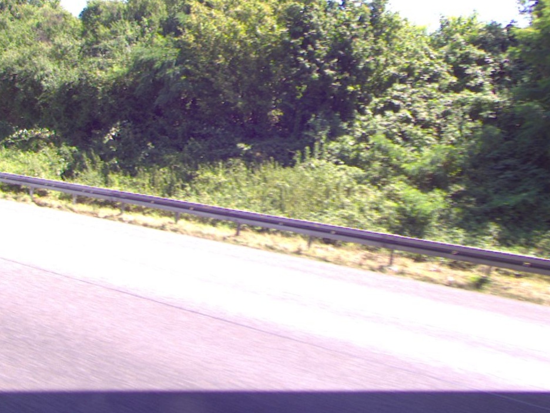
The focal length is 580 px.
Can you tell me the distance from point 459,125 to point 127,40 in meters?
16.5

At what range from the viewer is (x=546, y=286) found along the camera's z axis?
12.6 metres

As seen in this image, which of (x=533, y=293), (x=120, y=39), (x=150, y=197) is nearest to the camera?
(x=533, y=293)

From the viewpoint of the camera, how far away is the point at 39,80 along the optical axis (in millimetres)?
25846

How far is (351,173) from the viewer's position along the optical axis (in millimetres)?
18002

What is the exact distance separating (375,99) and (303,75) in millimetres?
3850

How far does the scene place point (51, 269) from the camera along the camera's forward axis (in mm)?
7749

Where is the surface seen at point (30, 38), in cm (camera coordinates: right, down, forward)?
(-1292, -852, 2962)

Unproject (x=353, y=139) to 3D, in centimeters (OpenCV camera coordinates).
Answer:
(273, -226, 2048)

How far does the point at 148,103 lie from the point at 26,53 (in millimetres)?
7174

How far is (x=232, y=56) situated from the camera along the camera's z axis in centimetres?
2167

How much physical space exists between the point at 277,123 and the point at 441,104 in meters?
6.19

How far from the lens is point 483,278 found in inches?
474

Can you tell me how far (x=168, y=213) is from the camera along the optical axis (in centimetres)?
1782

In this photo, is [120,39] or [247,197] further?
[120,39]

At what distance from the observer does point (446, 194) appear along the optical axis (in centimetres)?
1630

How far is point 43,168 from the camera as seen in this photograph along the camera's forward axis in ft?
69.8

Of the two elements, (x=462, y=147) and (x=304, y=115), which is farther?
(x=304, y=115)

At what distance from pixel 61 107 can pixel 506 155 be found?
17.9 m

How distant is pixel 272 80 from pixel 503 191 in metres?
9.35

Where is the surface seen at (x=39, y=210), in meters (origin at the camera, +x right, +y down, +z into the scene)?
(-6.55, 0.11, 15.70)

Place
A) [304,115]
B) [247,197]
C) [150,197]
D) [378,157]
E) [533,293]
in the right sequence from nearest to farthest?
[533,293]
[150,197]
[247,197]
[378,157]
[304,115]
